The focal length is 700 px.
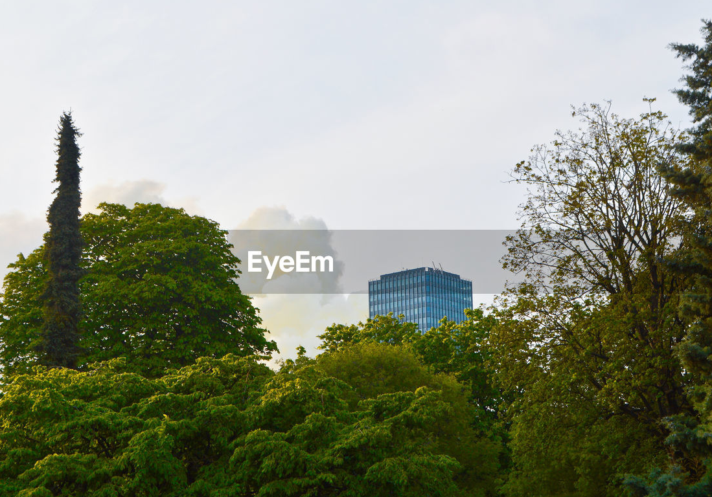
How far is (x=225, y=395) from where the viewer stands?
1737cm

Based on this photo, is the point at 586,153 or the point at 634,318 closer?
the point at 634,318

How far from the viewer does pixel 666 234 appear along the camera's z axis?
24.2 meters

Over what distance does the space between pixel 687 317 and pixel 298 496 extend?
1232 centimetres

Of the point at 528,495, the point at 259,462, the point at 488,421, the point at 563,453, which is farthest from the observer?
the point at 488,421

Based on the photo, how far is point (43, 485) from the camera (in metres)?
13.9

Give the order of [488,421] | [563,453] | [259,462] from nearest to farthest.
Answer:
[259,462]
[563,453]
[488,421]

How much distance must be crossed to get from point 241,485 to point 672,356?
14.1m

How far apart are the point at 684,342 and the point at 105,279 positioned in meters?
26.0

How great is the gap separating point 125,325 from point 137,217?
694cm

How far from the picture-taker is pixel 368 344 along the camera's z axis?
3380 cm

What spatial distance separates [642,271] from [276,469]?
15.9 m

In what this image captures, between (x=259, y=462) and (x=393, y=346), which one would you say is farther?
(x=393, y=346)

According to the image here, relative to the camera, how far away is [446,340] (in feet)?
152

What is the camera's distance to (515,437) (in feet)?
101

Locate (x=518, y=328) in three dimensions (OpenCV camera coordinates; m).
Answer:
(5.90, 2.91, 25.35)

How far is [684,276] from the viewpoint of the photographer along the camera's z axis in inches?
856

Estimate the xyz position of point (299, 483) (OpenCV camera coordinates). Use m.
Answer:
(-1.20, 5.02, 14.79)

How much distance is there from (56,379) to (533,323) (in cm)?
1599

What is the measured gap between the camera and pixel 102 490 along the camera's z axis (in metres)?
14.4

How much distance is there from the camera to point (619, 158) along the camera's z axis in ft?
83.8

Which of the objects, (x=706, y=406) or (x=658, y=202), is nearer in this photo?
(x=706, y=406)

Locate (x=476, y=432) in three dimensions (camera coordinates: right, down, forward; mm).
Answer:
(6000, 9181, 34690)
